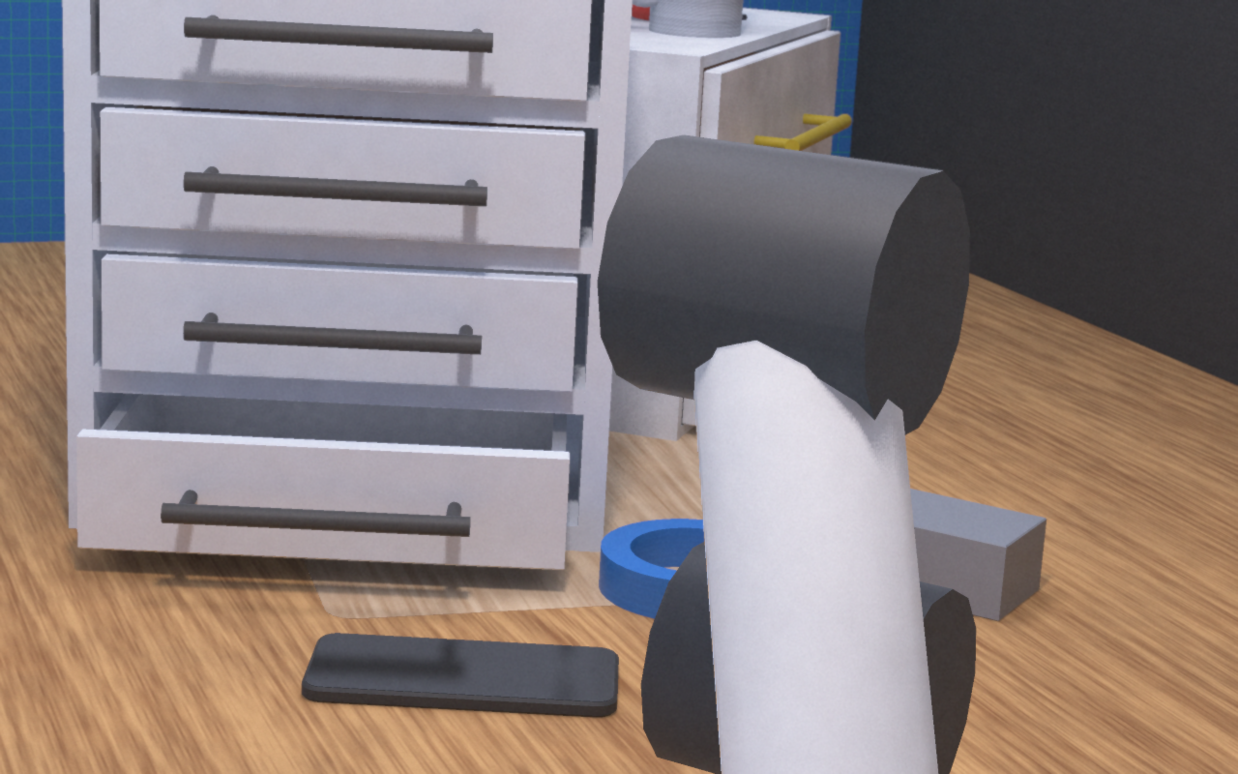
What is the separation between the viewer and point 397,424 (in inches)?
55.86

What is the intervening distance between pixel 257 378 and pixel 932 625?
0.593 meters

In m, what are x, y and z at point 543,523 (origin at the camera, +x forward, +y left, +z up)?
(1.243, 0.042, -0.076)

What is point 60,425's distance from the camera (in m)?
1.524

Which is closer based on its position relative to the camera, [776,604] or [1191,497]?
[776,604]

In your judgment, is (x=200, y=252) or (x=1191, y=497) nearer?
(x=200, y=252)

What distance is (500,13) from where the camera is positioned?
1.236 meters

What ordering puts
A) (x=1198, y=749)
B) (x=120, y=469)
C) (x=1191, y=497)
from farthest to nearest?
1. (x=1191, y=497)
2. (x=120, y=469)
3. (x=1198, y=749)

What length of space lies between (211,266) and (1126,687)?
55.4cm

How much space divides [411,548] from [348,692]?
16.3cm

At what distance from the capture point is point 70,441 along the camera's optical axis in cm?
130.9

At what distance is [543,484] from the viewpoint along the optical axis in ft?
4.058

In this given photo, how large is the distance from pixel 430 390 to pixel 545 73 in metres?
0.198

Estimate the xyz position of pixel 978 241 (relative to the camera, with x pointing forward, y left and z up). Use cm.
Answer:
(215.3, -34.5, 14.0)

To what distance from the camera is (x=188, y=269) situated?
127.2 centimetres

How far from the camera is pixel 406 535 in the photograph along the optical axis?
1243 mm

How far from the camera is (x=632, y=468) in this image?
1496mm

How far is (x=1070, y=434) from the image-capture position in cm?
163.5

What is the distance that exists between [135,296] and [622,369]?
0.577 metres

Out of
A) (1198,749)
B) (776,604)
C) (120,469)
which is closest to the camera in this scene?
(776,604)

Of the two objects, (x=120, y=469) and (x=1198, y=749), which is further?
(x=120, y=469)

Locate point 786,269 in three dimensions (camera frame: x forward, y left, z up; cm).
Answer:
(71.9, -5.4, 3.8)

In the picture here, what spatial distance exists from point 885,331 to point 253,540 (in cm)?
60.4
